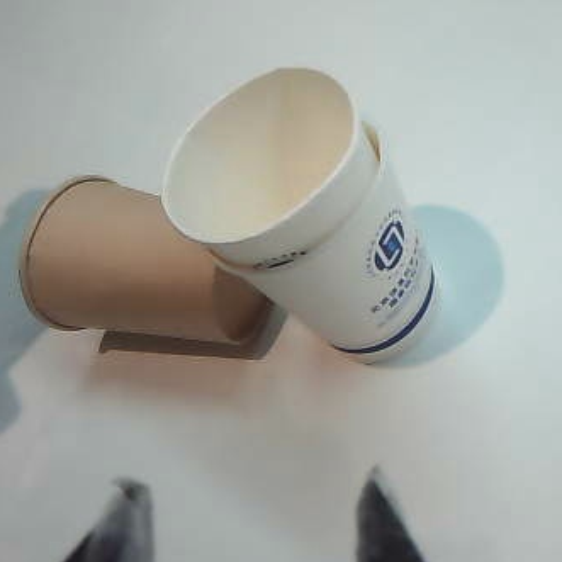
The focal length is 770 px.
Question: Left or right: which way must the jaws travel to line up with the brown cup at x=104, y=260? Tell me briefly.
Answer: left

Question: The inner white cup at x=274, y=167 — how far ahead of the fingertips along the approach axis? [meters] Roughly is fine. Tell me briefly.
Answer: Close to 0.19m.

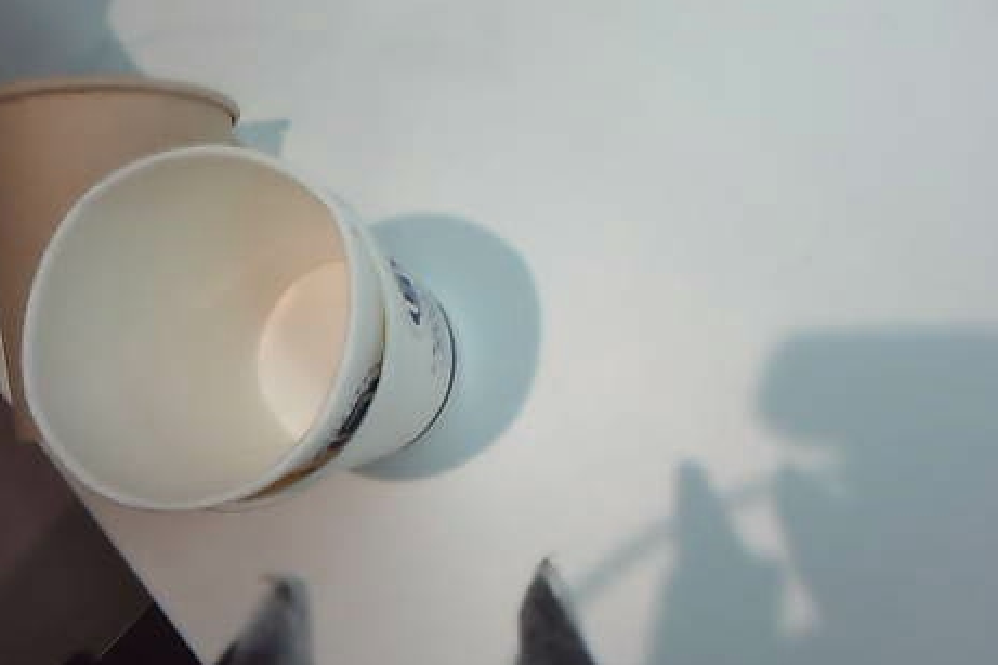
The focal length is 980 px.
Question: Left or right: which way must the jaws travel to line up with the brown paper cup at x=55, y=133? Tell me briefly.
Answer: left

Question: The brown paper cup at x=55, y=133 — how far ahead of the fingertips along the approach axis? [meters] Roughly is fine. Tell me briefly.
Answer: Close to 0.17m.

